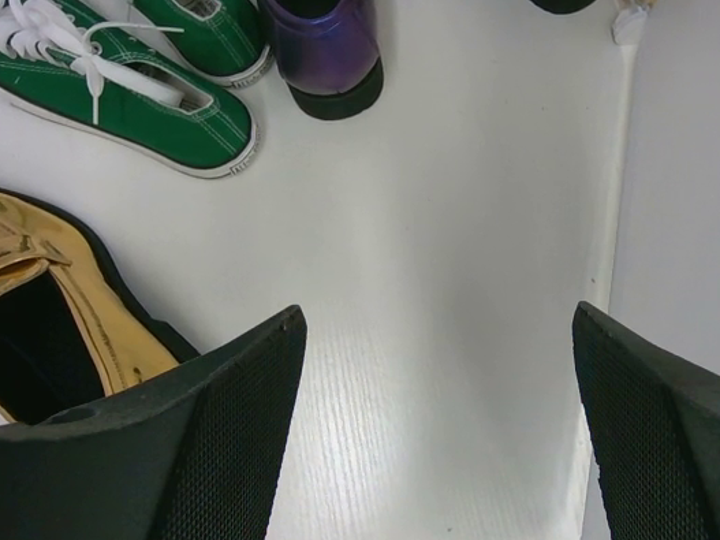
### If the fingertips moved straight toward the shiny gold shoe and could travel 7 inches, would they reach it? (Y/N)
N

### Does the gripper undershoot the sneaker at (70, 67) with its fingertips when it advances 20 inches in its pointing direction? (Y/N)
N

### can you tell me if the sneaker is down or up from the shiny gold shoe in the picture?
Up

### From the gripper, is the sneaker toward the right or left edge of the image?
Left

